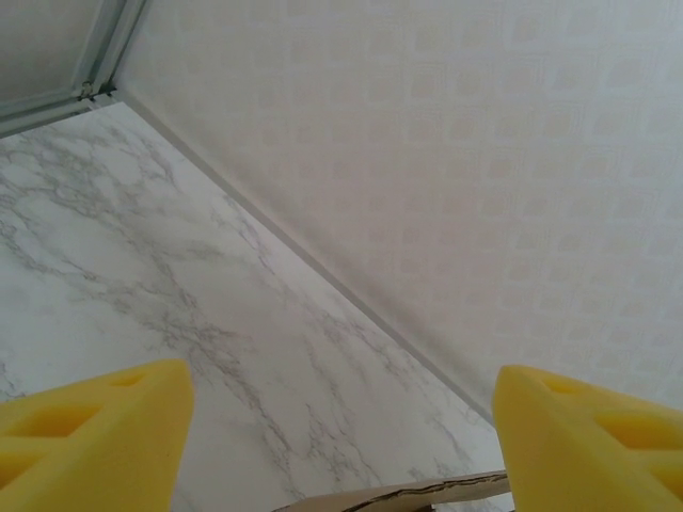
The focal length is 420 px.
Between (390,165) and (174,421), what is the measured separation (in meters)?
0.460

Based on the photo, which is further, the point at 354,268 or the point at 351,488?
the point at 354,268

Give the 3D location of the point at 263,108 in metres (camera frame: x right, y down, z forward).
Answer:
(-0.097, -0.183, 0.523)

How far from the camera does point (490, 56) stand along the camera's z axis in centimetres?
42.1

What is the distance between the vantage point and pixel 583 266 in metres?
0.510

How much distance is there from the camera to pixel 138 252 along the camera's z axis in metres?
0.418

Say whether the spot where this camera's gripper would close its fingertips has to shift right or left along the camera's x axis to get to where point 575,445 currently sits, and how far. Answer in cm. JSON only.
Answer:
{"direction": "right", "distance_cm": 3.6}

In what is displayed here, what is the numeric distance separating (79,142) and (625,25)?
0.553 m

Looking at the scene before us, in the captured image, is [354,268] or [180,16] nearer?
[180,16]

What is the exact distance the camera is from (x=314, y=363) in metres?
0.486

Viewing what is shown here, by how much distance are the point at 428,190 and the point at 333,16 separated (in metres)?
0.223

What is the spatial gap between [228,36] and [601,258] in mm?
516

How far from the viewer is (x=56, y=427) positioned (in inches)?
2.83

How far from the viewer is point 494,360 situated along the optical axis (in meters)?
0.631

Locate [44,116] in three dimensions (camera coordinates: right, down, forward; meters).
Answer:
(-0.315, -0.147, 0.441)

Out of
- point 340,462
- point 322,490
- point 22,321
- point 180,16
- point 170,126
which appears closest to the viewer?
point 22,321

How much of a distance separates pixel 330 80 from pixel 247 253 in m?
0.228

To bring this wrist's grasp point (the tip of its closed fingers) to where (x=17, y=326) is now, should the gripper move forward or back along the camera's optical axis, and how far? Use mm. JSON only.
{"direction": "forward", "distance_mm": 217}

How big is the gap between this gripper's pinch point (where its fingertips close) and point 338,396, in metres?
0.408

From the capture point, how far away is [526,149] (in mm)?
458

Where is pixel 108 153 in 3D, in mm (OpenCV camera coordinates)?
(-260, -113, 464)

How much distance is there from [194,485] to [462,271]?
0.400 m

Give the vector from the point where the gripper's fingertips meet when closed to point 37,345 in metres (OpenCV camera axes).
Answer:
(-0.231, 0.039, 0.219)

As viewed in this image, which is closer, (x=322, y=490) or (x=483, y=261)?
(x=322, y=490)

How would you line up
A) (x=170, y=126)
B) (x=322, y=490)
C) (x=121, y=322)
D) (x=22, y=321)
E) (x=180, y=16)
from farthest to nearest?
(x=170, y=126) > (x=180, y=16) > (x=322, y=490) > (x=121, y=322) > (x=22, y=321)

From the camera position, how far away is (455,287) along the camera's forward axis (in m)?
0.581

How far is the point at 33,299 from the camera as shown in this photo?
330 millimetres
